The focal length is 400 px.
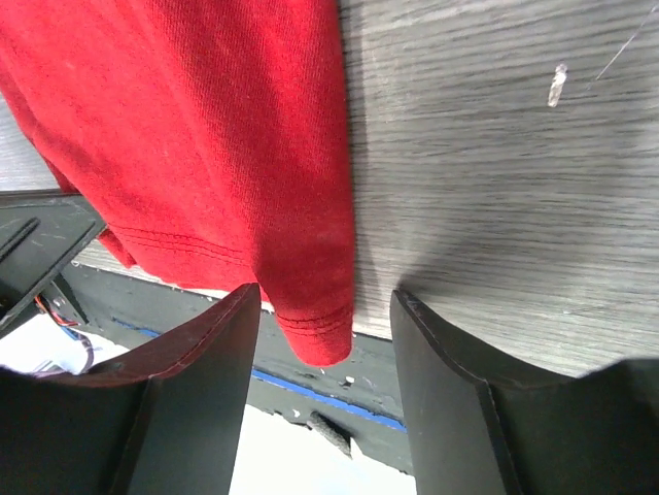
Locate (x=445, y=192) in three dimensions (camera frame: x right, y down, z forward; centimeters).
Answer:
(3.2, -1.5, 11.4)

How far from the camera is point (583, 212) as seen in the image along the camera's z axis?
97mm

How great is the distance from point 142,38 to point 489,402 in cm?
13.6

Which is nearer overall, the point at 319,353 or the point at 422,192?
the point at 422,192

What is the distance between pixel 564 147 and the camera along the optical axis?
9.1cm

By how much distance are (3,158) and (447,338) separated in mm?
331

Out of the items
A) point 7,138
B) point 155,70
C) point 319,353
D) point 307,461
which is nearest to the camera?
point 155,70

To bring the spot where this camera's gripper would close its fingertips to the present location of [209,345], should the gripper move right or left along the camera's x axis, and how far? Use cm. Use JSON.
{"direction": "left", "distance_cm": 2.3}

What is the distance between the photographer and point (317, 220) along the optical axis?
0.422ft

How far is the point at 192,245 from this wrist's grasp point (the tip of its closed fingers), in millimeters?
69

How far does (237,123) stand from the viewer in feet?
0.373

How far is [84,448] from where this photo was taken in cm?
4.9

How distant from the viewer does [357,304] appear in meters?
0.166

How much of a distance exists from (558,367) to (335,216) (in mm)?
87

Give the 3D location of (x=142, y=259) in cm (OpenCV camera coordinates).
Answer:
(-9.4, 0.6, 20.0)

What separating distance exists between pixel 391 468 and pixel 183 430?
0.651 feet

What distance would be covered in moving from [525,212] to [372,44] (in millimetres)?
58

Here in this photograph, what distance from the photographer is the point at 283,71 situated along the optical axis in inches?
4.12

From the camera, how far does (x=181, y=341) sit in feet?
0.291

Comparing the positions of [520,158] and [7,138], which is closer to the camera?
[520,158]

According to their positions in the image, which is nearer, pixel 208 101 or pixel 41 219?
pixel 208 101

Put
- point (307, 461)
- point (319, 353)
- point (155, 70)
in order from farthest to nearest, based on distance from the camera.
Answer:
point (307, 461) > point (319, 353) > point (155, 70)

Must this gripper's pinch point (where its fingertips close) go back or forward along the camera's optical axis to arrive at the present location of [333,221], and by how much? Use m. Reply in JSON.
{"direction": "back", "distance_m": 0.020}

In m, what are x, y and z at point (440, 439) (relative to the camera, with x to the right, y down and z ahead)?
(0.022, 0.038, 0.079)

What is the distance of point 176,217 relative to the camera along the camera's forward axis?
17.3 cm

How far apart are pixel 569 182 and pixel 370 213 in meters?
0.058

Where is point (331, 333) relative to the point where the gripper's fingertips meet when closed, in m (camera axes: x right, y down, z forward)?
(0.003, 0.015, 0.007)
